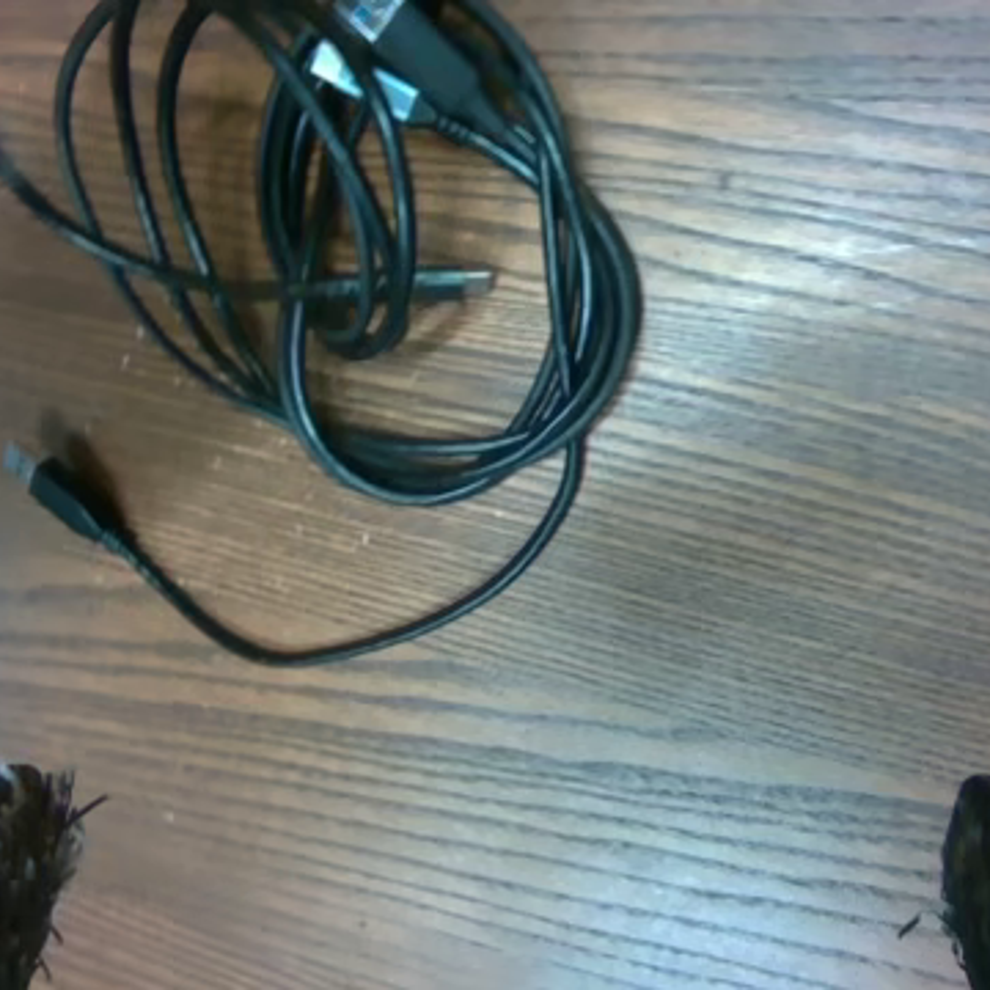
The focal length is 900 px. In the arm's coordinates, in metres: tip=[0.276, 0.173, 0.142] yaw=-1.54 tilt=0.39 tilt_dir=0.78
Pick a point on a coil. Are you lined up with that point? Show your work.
Coil: at (446, 276)
Spot straight below the gripper: (674, 544)
Gap right in the image ≈ -0.064 m
Gap up in the image ≈ 0.072 m
Image right, in the arm's axes = (cos(yaw), sin(yaw)) = (cos(-1.54), sin(-1.54)) = (0.031, -1.000)
Image up, in the arm's axes = (-sin(yaw), cos(yaw)) = (1.000, 0.031)
Move = gap right × image right + gap up × image up = -0.064 × (0.031, -1.000) + 0.072 × (1.000, 0.031) = (0.070, 0.066) m
Goal = tip + move = (0.276, 0.173) + (0.070, 0.066) = (0.346, 0.239) m
Distance to move = √(0.070² + 0.066²) = 0.096 m
Lined up (within 0.02 m)? 0.096 ≥ 0.02, so no
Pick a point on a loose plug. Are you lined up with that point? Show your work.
Loose plug: at (53, 490)
Spot straight below the gripper: (674, 544)
Gap right in the image ≈ -0.199 m
Gap up in the image ≈ 0.007 m
Image right, in the arm's axes = (cos(yaw), sin(yaw)) = (cos(-1.54), sin(-1.54)) = (0.031, -1.000)
Image up, in the arm's axes = (-sin(yaw), cos(yaw)) = (1.000, 0.031)
Move = gap right × image right + gap up × image up = -0.199 × (0.031, -1.000) + 0.007 × (1.000, 0.031) = (0.001, 0.199) m
Goal = tip + move = (0.276, 0.173) + (0.001, 0.199) = (0.277, 0.372) m
Distance to move = √(0.001² + 0.199²) = 0.199 m
Lined up (within 0.02 m)? 0.199 ≥ 0.02, so no
